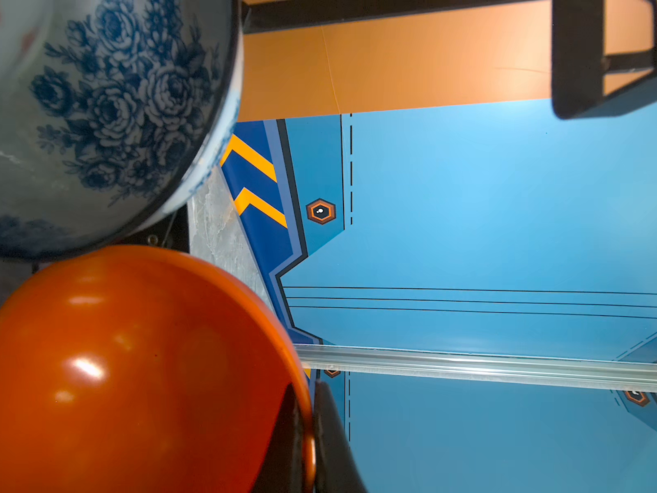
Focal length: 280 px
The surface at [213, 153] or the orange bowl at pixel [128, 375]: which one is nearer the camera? the surface at [213, 153]
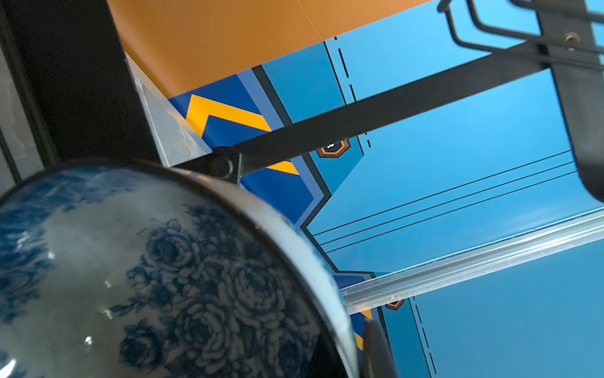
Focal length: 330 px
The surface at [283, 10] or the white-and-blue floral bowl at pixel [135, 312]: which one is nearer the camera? the white-and-blue floral bowl at pixel [135, 312]
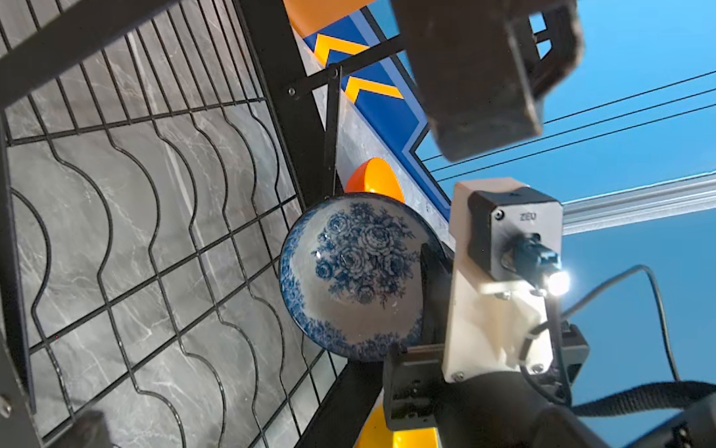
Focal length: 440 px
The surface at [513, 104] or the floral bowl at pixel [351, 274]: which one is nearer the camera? the surface at [513, 104]
